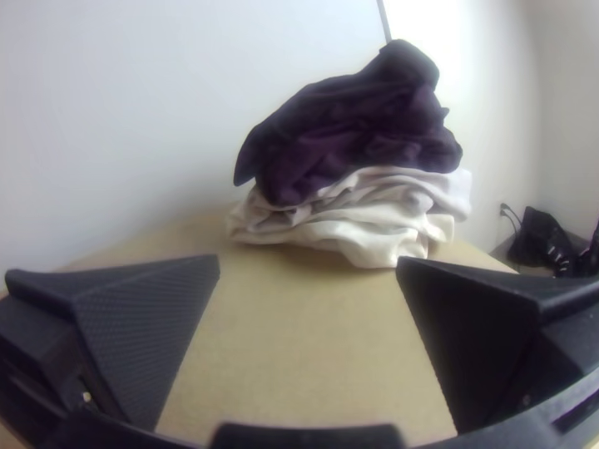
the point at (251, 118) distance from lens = 0.620 m.
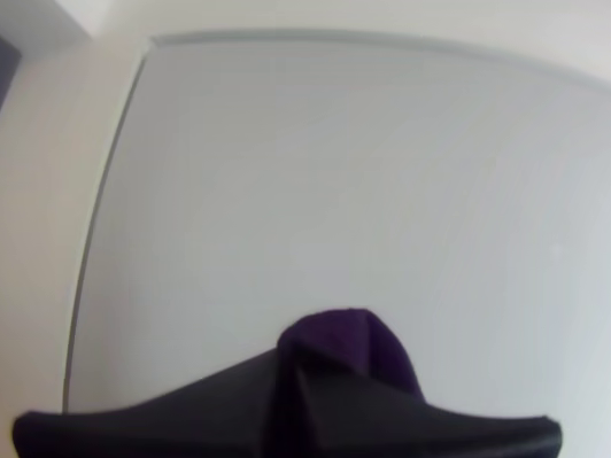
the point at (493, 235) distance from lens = 0.609 m.
